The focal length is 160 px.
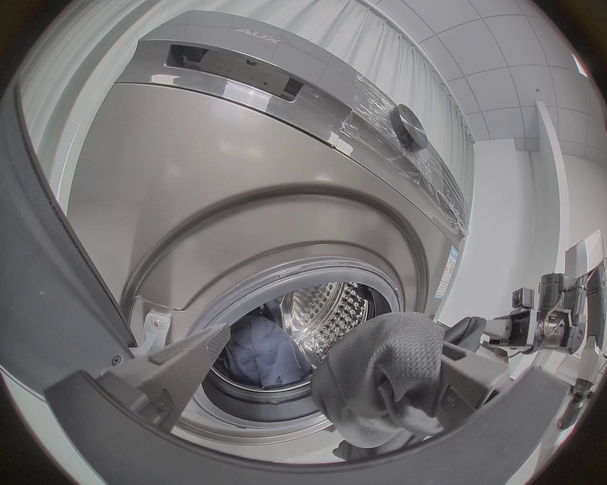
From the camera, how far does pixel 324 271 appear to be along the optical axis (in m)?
0.151

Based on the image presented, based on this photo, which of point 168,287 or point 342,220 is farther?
point 342,220

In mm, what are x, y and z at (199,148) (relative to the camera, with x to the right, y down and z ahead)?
(-71, -64, 92)

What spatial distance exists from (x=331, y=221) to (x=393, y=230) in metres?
0.090

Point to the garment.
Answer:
[385,366]

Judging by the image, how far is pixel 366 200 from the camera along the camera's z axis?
15.7 cm

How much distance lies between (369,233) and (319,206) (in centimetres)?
6.9

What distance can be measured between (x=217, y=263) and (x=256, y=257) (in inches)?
1.24

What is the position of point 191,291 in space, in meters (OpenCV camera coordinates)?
(-0.091, 0.041, 0.116)

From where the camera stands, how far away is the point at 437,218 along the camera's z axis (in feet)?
0.689

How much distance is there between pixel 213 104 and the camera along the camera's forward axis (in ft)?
0.286

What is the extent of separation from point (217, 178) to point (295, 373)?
40.7cm

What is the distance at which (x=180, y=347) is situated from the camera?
0.183 ft

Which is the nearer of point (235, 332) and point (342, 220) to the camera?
point (342, 220)

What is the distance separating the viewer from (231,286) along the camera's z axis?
127 millimetres

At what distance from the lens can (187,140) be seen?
88 millimetres

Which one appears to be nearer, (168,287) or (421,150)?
(168,287)

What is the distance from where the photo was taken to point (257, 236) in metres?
0.130
